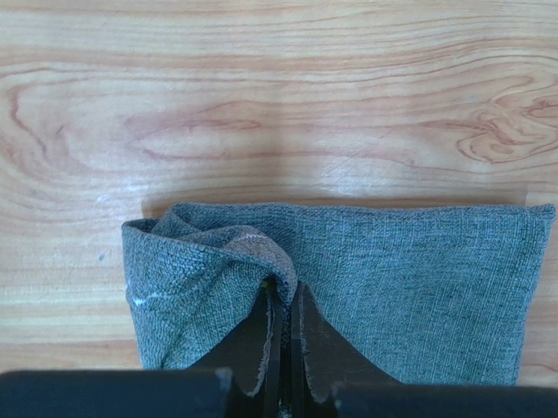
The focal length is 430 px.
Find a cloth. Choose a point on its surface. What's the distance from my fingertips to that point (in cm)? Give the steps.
Where the fingertips would meet: pixel (287, 295), depth ≈ 14.9 cm
Cloth: pixel (419, 275), depth ≈ 18.7 cm
Forward = object depth − fingertip depth = 18.7 − 14.9 = 3.8 cm
Right of the fingertips ≈ 5.8 cm
Down from the fingertips ≈ -0.4 cm
Distance = √(forward² + right² + down²) = √(3.8² + 5.8² + (-0.4)²) = 6.9 cm
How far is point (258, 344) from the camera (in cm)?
9.1
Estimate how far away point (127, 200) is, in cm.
16.7
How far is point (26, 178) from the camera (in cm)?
16.2
